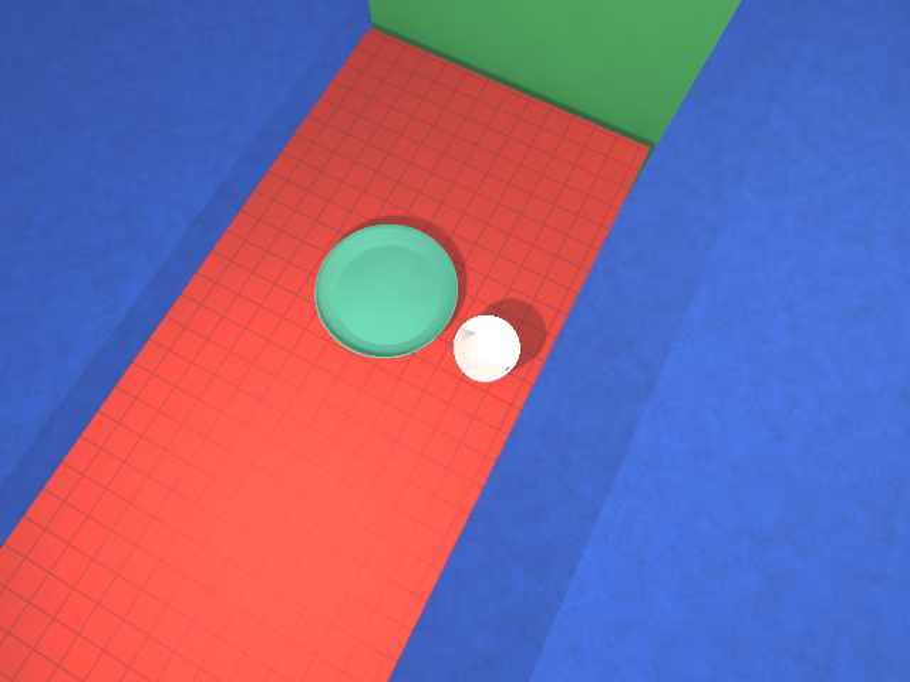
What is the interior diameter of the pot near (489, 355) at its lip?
9.8 cm
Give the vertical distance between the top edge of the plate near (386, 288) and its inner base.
2.4 cm
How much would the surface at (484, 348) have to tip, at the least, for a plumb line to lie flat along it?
90°
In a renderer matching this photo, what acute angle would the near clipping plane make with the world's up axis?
74°
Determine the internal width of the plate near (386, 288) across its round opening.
23.6 cm
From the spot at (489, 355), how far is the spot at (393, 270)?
22.6 cm
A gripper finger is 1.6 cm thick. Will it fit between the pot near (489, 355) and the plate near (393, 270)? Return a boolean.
True
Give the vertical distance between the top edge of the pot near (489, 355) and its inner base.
5.6 cm
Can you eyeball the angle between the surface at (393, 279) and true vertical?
90°
